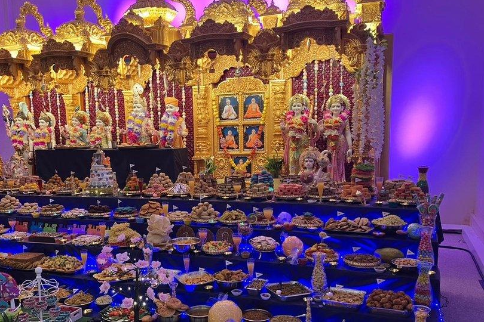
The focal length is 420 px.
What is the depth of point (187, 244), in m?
4.121
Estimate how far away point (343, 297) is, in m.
3.168
